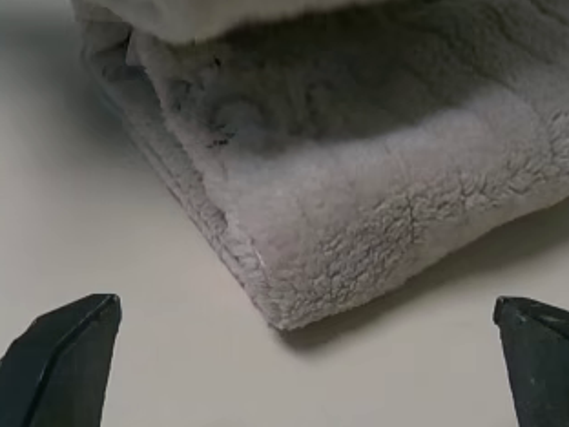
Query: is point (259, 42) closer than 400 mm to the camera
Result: yes
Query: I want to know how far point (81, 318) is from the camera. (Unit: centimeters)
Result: 10.5
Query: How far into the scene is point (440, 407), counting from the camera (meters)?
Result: 0.156
